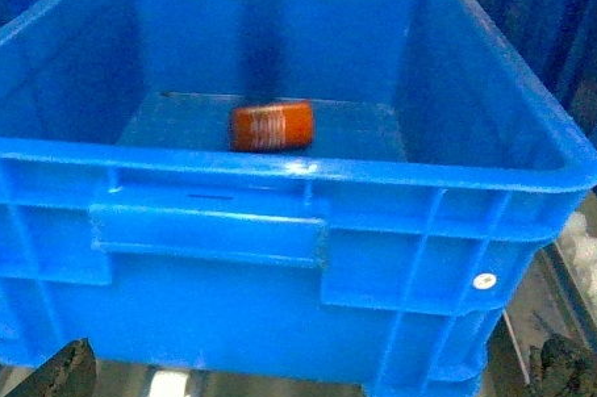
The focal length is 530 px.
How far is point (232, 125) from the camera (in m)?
0.53
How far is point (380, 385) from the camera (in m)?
0.31
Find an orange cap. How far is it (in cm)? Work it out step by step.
Pixel: (270, 124)
Endpoints: (230, 131), (313, 123)
Size in the image = sqrt((313 - 230)^2 + (131 - 123)^2) = 83 px
Actual size: about 8.3 cm
Distance from the camera = focal length * actual size / size in the image = 530 * 8.3 / 83 = 53.0 cm
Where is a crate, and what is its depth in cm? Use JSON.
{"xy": [241, 259], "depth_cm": 23.3}
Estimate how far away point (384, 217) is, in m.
0.22
